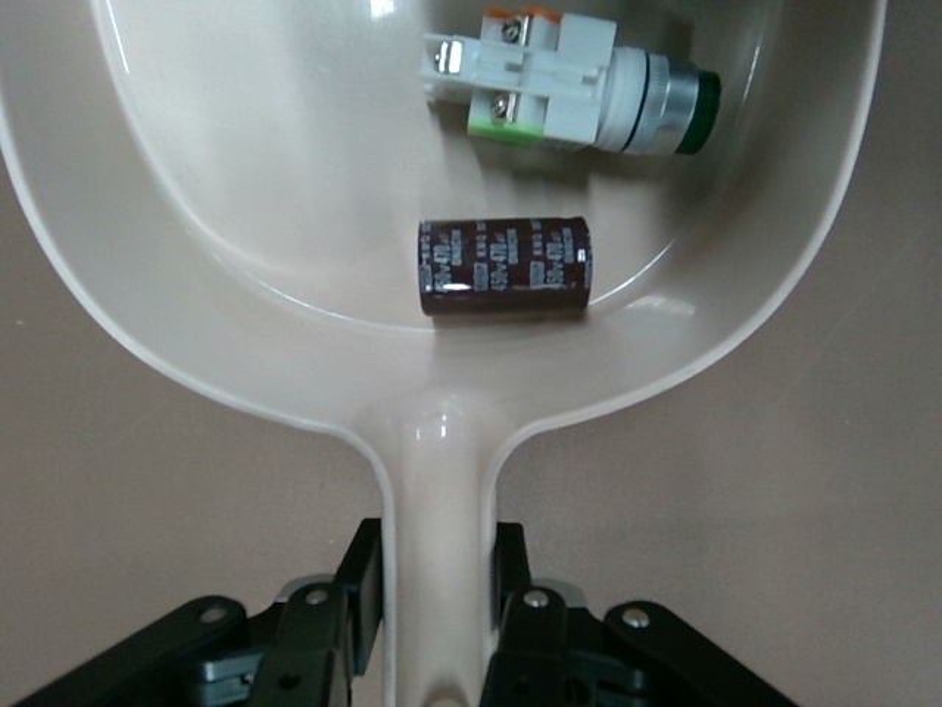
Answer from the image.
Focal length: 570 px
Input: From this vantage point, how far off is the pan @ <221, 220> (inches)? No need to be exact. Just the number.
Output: 7
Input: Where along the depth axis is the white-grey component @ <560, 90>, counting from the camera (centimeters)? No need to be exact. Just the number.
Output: 16
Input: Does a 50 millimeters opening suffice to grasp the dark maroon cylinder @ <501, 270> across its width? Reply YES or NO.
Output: YES.
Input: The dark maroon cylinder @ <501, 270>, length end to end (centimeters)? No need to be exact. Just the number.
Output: 5
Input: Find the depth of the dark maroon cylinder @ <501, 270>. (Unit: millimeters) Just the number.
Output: 169
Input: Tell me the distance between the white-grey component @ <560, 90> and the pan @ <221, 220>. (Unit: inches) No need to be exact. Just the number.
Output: 4
